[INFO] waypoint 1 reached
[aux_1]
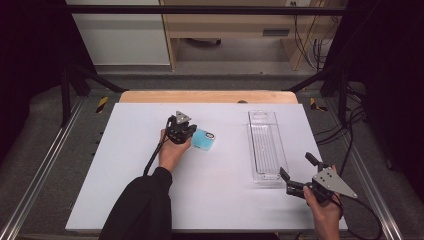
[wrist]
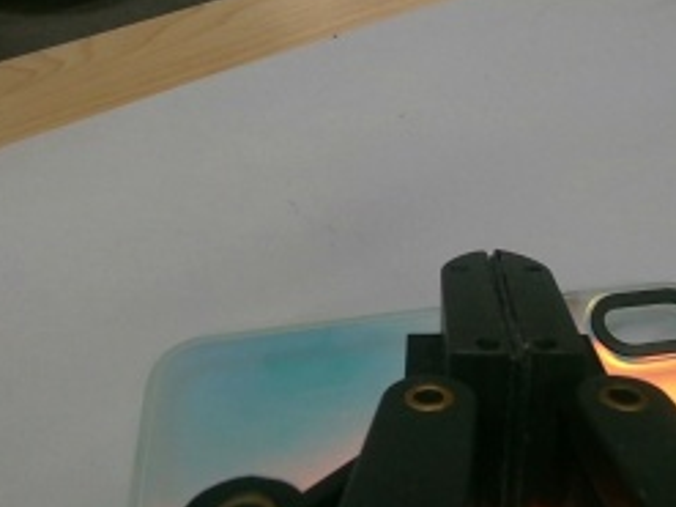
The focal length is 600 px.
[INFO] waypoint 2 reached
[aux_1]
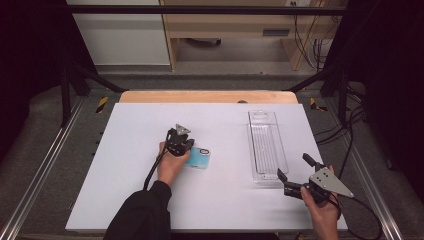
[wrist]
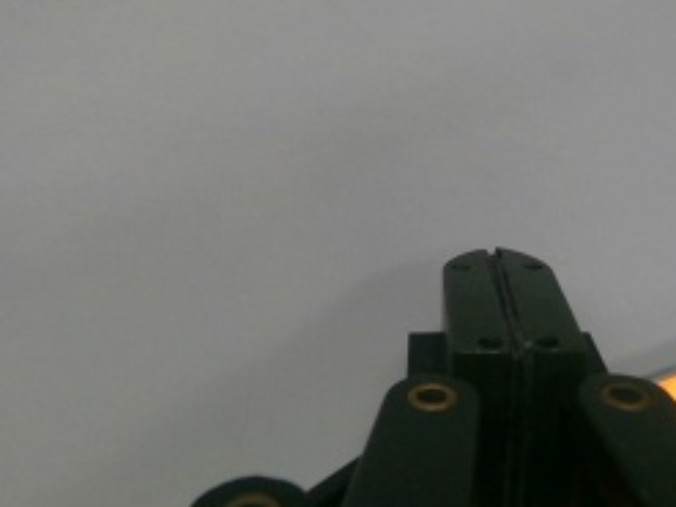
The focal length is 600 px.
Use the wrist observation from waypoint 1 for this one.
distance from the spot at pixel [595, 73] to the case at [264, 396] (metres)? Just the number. 0.178
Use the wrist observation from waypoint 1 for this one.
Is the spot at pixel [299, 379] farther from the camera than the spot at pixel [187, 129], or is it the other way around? spot at pixel [187, 129]
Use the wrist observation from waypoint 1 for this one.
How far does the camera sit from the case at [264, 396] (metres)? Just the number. 0.158
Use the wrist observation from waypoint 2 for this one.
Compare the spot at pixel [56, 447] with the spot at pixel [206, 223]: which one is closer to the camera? spot at pixel [56, 447]
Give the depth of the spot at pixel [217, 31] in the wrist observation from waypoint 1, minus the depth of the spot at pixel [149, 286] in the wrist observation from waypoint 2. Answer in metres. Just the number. 0.183
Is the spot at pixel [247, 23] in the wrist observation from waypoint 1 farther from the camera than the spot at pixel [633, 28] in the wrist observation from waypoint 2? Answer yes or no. yes
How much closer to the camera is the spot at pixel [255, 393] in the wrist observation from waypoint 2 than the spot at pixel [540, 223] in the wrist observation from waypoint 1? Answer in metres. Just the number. 0.070
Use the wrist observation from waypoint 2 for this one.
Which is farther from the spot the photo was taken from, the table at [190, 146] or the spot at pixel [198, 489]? table at [190, 146]
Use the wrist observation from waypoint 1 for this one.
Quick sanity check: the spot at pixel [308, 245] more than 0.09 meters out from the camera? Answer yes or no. yes
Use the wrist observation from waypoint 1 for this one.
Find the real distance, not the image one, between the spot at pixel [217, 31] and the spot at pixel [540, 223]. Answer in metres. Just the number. 0.204
